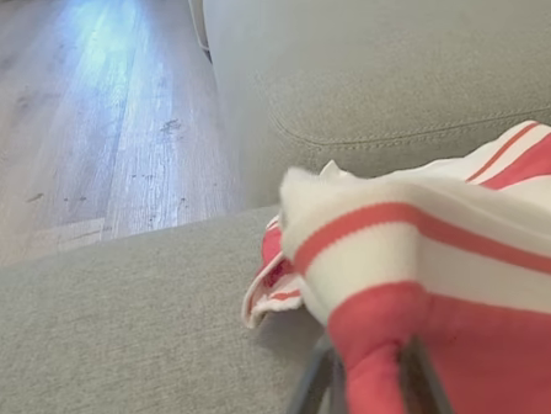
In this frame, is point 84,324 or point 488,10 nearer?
point 84,324

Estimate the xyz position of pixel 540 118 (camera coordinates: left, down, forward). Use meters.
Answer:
(-0.226, -0.076, 0.503)

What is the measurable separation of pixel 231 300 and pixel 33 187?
1190mm

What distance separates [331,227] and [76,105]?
1766mm

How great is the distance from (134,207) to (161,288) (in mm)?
950

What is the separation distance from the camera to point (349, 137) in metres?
0.50

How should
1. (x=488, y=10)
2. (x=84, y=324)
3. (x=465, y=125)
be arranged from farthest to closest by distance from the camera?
(x=488, y=10)
(x=465, y=125)
(x=84, y=324)

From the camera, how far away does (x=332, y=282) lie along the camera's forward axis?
0.10 m

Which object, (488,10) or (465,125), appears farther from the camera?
(488,10)

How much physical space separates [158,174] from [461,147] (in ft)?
2.96

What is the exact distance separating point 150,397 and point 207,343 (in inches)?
1.17

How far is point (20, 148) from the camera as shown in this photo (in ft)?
5.08

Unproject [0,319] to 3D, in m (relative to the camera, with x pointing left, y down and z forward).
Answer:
(0.118, 0.049, 0.273)

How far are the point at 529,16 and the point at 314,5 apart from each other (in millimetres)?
271

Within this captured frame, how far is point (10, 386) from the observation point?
225mm

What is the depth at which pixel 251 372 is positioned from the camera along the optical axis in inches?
8.04

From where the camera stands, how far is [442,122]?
1.635 ft

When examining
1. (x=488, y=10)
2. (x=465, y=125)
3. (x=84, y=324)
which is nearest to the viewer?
(x=84, y=324)

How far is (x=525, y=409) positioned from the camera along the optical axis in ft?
0.38

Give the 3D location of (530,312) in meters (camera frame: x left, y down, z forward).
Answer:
(-0.053, 0.021, 0.117)

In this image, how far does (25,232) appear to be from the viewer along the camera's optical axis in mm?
1177

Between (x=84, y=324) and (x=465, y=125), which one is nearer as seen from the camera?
(x=84, y=324)

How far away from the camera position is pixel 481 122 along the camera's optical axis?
19.63 inches
